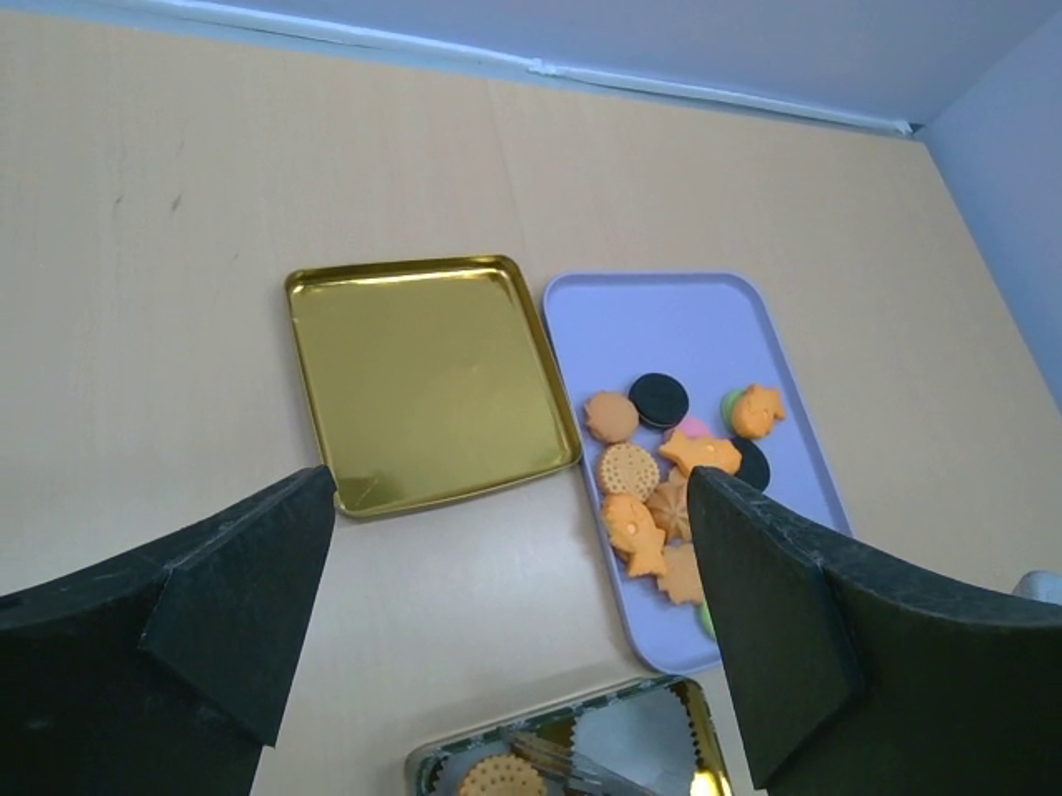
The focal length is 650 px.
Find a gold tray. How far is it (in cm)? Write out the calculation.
Pixel: (437, 397)
Endpoints: (308, 401), (548, 346)
Span in pixels = √((548 - 308)² + (401 - 346)²) = 246 px
Actual span ≈ 17.5 cm
Depth = focal length × actual span / span in pixels = 650 × 17.5 / 246 = 46.2 cm
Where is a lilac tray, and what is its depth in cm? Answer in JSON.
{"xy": [694, 327], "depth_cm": 55.4}
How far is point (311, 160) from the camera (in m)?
0.484
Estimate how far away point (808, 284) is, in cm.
63.2
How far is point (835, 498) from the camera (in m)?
0.528
